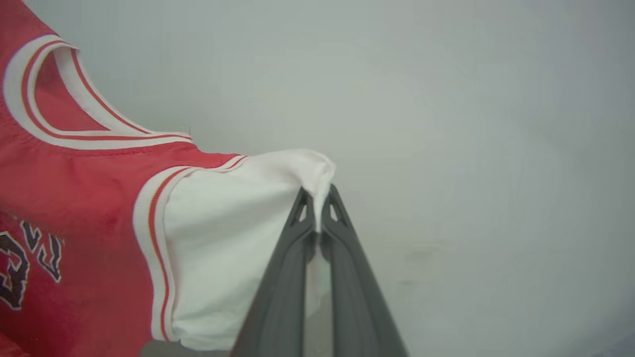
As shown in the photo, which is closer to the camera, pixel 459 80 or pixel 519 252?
pixel 459 80

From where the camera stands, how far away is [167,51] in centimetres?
52.1

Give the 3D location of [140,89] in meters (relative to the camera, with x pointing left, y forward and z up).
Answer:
(0.422, 0.565, 0.207)

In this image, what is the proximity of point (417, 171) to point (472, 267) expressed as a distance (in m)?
0.28

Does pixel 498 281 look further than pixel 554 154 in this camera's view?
Yes

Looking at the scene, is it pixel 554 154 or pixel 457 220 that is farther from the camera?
pixel 457 220

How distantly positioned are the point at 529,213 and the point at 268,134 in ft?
1.87

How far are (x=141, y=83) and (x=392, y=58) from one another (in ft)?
1.86

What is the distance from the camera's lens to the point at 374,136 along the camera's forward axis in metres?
0.50

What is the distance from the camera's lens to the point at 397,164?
50.8 cm

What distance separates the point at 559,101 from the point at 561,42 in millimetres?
87

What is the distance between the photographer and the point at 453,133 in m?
0.46

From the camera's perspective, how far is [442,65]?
42.5cm

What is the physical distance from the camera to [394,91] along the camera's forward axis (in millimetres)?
460

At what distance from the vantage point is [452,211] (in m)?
0.52

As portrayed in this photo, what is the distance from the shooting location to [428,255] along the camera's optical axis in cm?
55.8

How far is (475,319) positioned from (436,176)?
38.6 cm

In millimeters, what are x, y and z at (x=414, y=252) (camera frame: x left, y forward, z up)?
(-231, 564, -179)

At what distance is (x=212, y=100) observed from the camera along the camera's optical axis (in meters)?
0.54

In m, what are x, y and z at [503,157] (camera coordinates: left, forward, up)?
(-0.361, 0.457, 0.036)

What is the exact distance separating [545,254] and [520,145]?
0.25 metres
